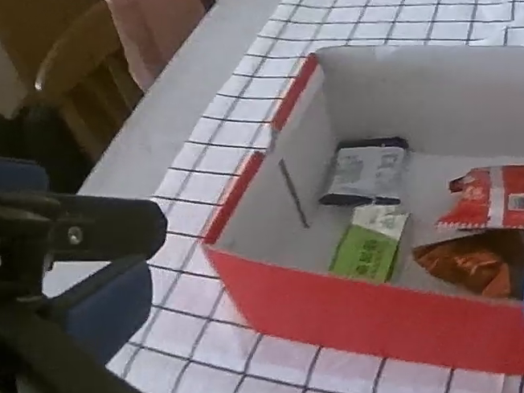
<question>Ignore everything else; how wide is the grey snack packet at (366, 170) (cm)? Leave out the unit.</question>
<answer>6</answer>
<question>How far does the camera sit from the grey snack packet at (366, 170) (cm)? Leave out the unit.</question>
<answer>49</answer>
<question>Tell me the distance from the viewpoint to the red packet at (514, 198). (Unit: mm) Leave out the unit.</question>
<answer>388</answer>
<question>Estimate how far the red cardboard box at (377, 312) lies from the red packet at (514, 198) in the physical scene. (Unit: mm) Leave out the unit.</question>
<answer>128</answer>
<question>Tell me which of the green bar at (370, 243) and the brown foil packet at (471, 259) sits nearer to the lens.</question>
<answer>brown foil packet</answer>
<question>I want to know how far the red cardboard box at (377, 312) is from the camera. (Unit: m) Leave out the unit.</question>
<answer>0.32</answer>
